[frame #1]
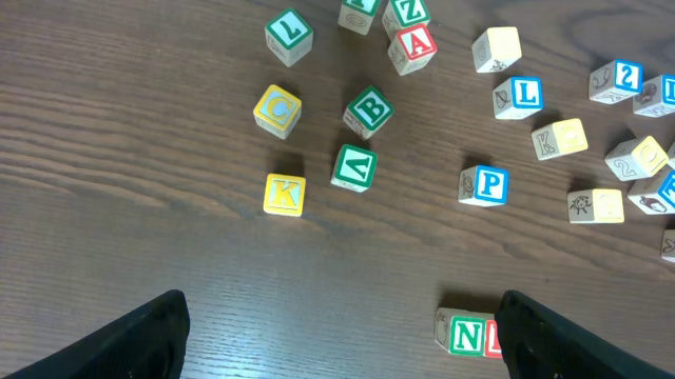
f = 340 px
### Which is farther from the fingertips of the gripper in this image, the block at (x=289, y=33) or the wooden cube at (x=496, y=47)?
The wooden cube.

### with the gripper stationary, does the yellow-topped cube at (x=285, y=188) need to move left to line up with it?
No.

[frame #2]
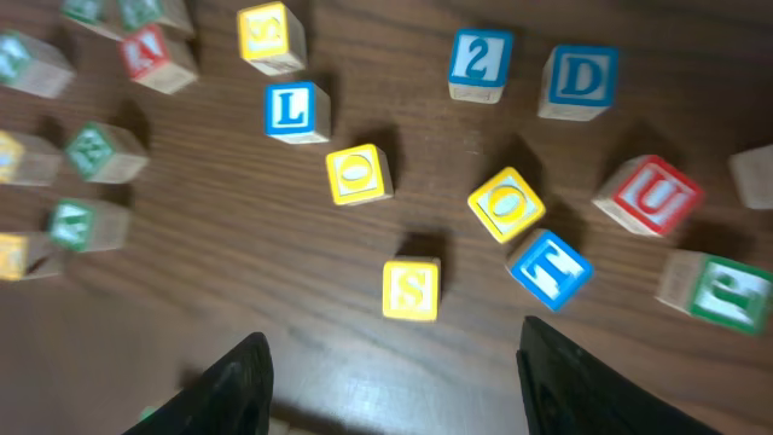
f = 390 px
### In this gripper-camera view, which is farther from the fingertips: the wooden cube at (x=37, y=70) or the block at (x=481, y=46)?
The wooden cube.

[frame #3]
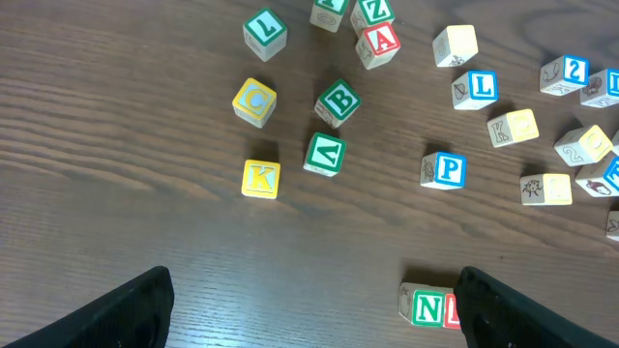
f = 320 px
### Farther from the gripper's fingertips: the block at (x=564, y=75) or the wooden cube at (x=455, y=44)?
The block.

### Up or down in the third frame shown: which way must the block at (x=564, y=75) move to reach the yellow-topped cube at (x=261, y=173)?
Down.

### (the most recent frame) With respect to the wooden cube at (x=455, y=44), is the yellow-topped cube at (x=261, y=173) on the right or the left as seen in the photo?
Left.

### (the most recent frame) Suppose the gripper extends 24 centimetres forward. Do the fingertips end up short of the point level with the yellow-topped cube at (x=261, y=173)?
No.

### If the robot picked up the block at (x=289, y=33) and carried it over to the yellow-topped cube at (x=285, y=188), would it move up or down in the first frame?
Down.

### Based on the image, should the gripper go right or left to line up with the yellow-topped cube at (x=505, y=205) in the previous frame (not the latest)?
Right.

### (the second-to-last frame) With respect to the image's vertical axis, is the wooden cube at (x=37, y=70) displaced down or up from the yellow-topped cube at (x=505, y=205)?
Up.

